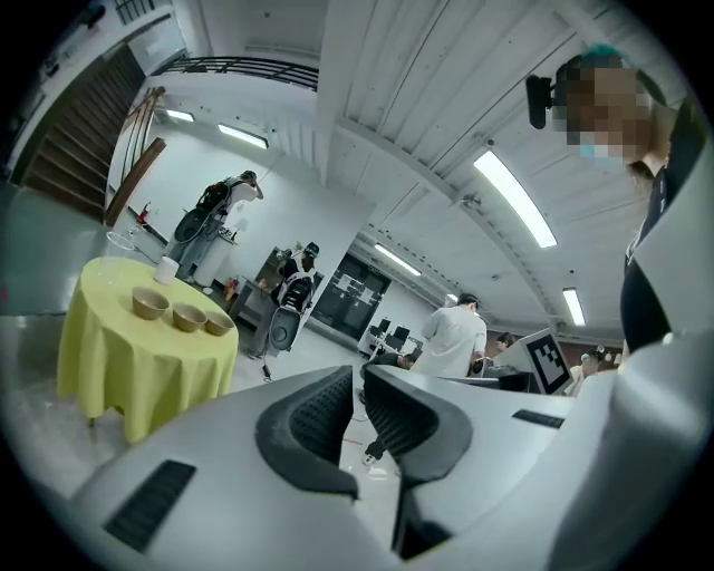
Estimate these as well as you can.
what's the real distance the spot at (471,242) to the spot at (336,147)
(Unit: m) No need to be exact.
around 2.53 m

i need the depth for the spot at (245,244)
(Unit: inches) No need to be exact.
around 92 in

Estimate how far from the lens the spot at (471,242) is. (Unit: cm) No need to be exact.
around 242 cm

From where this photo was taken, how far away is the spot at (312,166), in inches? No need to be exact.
around 104 in

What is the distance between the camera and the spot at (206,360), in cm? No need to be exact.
around 34 cm

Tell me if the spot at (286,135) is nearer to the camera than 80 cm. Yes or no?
no

